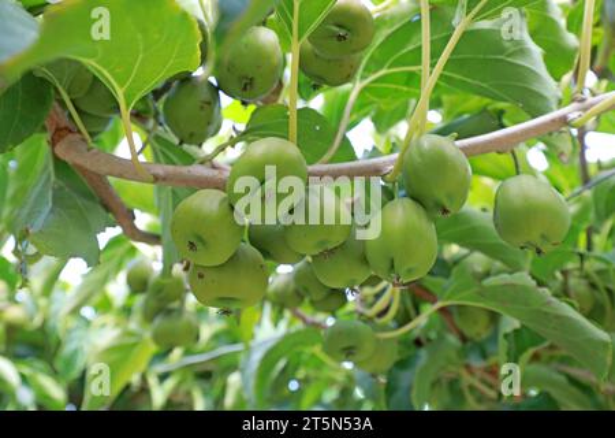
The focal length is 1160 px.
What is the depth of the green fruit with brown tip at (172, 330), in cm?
55.7
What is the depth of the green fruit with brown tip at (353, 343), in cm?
48.5
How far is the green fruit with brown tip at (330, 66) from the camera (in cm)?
41.7
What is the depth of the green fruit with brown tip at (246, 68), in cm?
39.5
